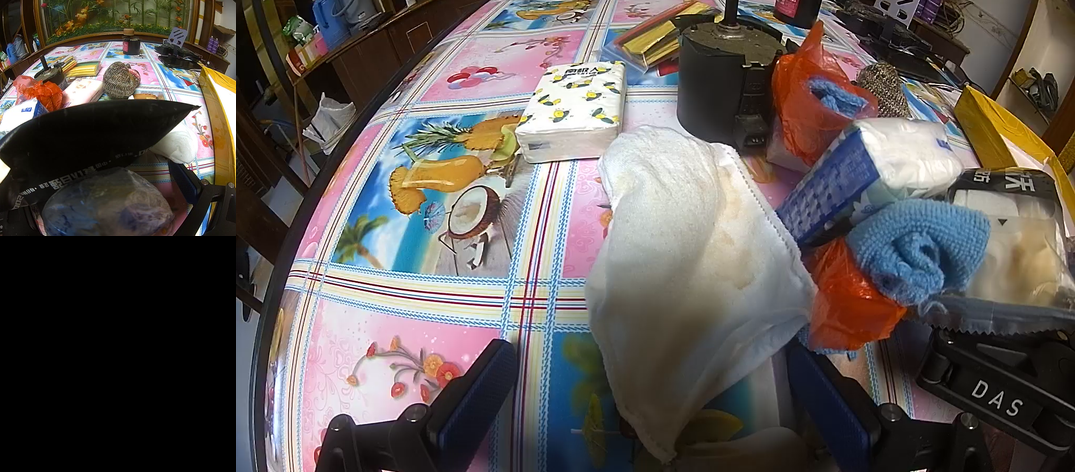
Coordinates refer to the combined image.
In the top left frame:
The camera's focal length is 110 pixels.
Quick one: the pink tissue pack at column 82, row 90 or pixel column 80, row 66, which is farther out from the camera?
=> Probably pixel column 80, row 66.
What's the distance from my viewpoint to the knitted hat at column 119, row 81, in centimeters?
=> About 13.8 centimeters.
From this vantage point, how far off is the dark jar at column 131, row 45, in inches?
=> Maybe 11.3 inches.
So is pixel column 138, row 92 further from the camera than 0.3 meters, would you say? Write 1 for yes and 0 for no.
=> 0
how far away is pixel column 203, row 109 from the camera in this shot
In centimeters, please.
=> Roughly 15.1 centimeters from the viewpoint.
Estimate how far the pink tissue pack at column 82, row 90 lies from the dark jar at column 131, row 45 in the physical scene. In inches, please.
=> Straight line: 9.6 inches.
